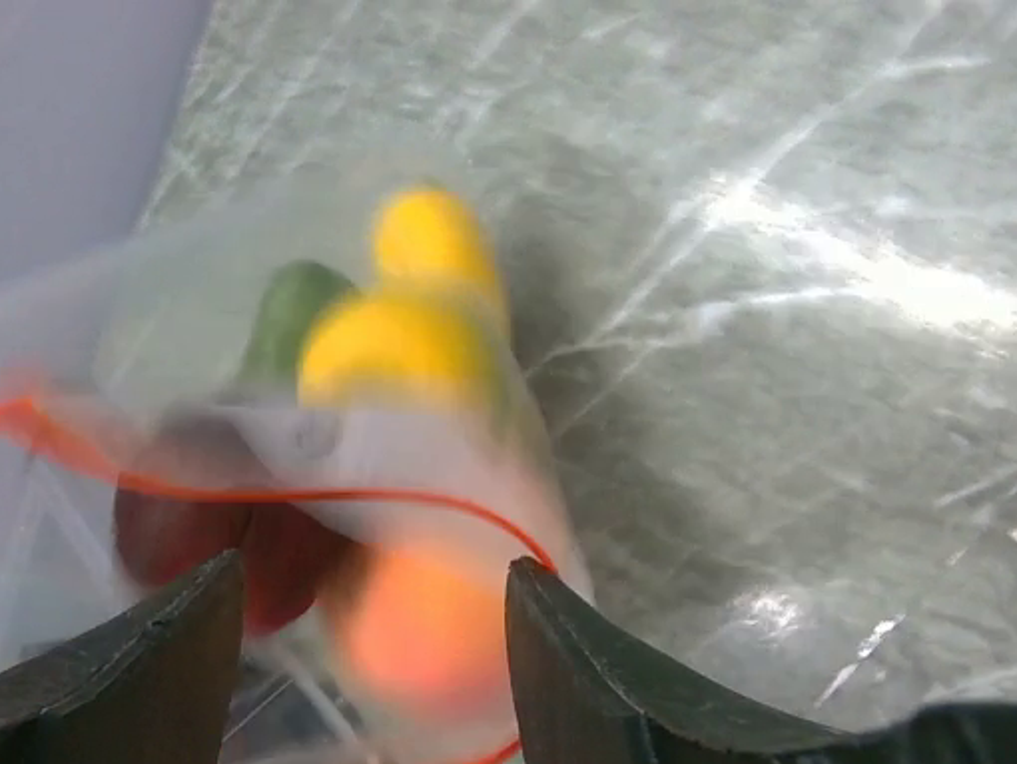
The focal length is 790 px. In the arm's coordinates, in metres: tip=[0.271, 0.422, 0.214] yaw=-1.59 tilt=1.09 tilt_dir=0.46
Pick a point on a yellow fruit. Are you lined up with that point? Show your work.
Yellow fruit: pixel (403, 344)
Spot straight below the gripper: (726, 536)
Offset right in the picture ≈ -0.060 m
Offset up in the picture ≈ 0.063 m
Picture right, in the arm's axes = (cos(yaw), sin(yaw)) = (cos(-1.59), sin(-1.59)) = (-0.019, -1.000)
Picture up, in the arm's axes = (-sin(yaw), cos(yaw)) = (1.000, -0.019)
Move = offset right × picture right + offset up × picture up = -0.060 × (-0.019, -1.000) + 0.063 × (1.000, -0.019) = (0.064, 0.059) m
Target = tip + move = (0.271, 0.422) + (0.064, 0.059) = (0.335, 0.481) m
Length of the move = √(0.064² + 0.059²) = 0.087 m
Lined up (within 0.02 m)? 0.087 ≥ 0.02, so no
